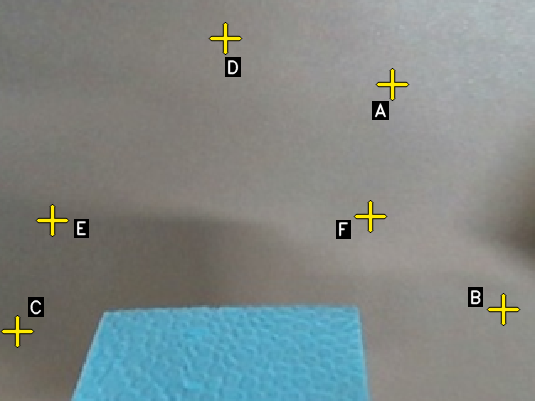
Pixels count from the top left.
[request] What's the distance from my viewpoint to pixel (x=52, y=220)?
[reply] It's roughly 9.6 in from the lens.
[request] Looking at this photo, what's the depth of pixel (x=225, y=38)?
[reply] Maybe 8.8 in.
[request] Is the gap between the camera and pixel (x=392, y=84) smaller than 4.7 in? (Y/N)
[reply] N
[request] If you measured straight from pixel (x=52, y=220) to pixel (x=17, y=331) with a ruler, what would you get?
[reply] Around 1.7 in, point to point.
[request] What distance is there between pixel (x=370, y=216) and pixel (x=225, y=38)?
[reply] It's about 2.9 in.
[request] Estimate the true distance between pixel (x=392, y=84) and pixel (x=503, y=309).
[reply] Looks like 3.4 in.
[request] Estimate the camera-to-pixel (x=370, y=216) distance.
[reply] About 9.4 in from the camera.
